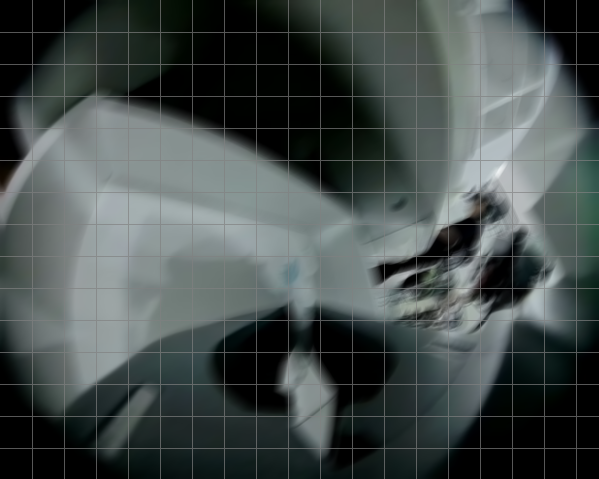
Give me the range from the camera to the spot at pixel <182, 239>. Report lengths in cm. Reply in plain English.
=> The depth of the spot at pixel <182, 239> is 11.4 centimeters.
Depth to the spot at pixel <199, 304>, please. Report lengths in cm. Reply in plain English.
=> The photo places the spot at pixel <199, 304> at a depth of 10.8 centimeters.
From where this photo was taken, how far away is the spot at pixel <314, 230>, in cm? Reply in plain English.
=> The estimated depth of the spot at pixel <314, 230> from the camera is 25.6 centimeters.
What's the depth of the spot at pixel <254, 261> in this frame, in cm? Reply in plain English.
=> The distance between the lens and the spot at pixel <254, 261> is 16.4 centimeters.
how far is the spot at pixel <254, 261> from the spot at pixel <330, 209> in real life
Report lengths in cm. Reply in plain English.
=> The spot at pixel <330, 209> and the spot at pixel <254, 261> sit about 12.6 centimeters from each other.
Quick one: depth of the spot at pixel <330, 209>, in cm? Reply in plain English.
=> The camera is separated from the spot at pixel <330, 209> by 19.6 centimeters.
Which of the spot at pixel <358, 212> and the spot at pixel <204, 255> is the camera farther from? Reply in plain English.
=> In terms of distance to the camera, between the spot at pixel <358, 212> and the spot at pixel <204, 255> the larger belongs to the spot at pixel <358, 212>.
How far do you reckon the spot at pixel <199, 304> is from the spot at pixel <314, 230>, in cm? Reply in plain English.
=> A string stretched from the spot at pixel <199, 304> to the spot at pixel <314, 230> would measure 20.5 centimeters.
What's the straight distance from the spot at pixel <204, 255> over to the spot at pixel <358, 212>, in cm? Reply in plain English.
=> The estimated distance from the spot at pixel <358, 212> to the spot at pixel <204, 255> is 23.6 centimeters.
